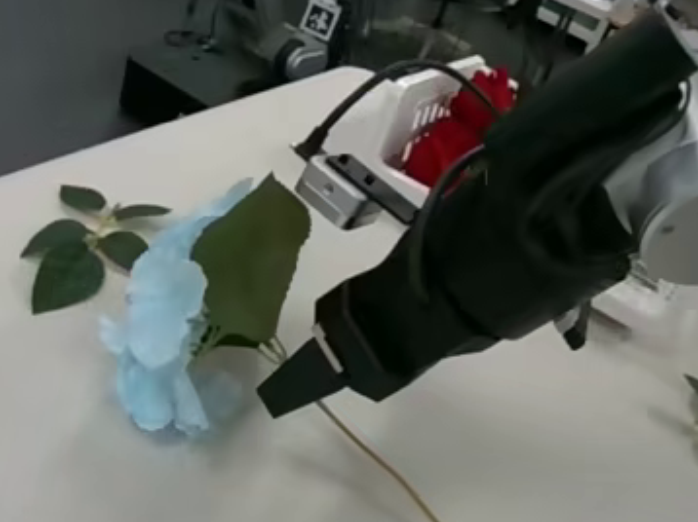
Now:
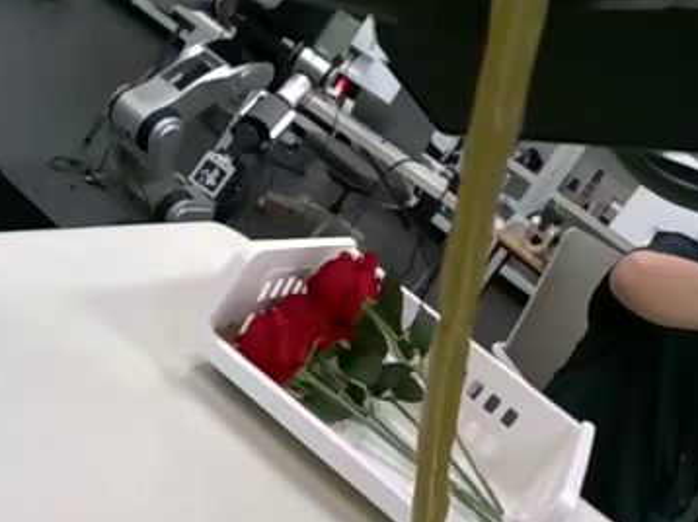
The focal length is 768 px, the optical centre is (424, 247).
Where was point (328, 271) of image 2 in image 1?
[466, 91]
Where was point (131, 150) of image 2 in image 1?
[239, 11]
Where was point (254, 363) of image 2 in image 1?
[423, 182]
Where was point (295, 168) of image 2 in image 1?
out of view
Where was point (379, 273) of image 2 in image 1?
[512, 84]
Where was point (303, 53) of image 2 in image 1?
out of view
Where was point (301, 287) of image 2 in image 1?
[444, 110]
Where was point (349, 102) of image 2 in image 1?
out of view
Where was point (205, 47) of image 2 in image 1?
out of view
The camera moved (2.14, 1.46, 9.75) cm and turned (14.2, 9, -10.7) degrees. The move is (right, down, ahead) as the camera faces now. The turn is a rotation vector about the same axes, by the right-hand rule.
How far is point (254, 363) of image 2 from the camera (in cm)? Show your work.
In image 1: (423, 182)
Lens distortion: small
Without the rotation = (423, 182) rotated by (-14.2, -9, 10.7) degrees = (295, 363)
Parallax in x = 295 - 254 = 41 px
Pixels from centre = 295 - 424 = -129 px
Depth = (focal length × move right - pixels from centre × move ahead) / parallax = (768 × 2.14 - (-129) × 9.75) / 41 = (1643.52 - (-1257.75)) / 41 = 2901.27 / 41 = 70.8 cm
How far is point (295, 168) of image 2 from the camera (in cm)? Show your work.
In image 1: out of view, so can't triangulate
Estimated depth ≈ 463.6 cm
